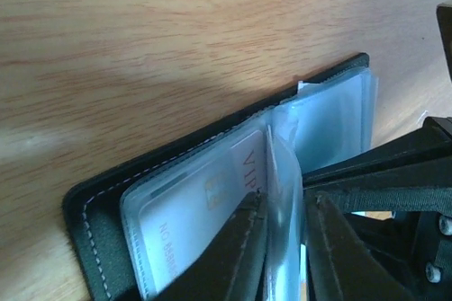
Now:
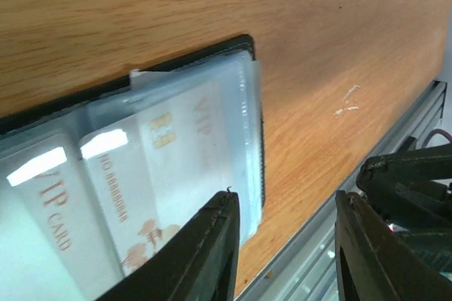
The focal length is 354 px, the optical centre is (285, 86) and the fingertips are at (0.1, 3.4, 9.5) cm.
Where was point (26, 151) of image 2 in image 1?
[241, 142]
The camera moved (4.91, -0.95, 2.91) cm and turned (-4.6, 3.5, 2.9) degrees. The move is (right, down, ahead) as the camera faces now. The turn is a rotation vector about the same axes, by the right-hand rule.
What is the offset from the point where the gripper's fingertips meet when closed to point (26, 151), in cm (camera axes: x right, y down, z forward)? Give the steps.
Same point in image 1: (241, 142)
Lens distortion: small
Without the rotation = (241, 142) rotated by (4.6, -3.5, -2.9) degrees = (222, 116)
Disparity in x = 222 - 26 = 196 px
Pixels from centre = 222 - 285 = -63 px
Depth = (focal length * move right - pixels from centre * move ahead) / disparity = (354 * 4.91 - (-63) * 2.91) / 196 = (1738.14 - (-183.33)) / 196 = 1921.47 / 196 = 9.8 cm
Right of the camera = (x - centre x) * depth / focal length = (26 - 285) * 9.8 / 354 = -7.2 cm
Down from the camera = (y - centre y) * depth / focal length = (151 - 86) * 9.8 / 354 = 1.8 cm
From the fingertips = (right, down, depth) - fingertips = (-7.2, 1.8, 9.8) - (0.1, 3.4, 9.5) = (-7.3, -1.6, 0.3) cm
If I closed now, would that point be between the fingertips? no
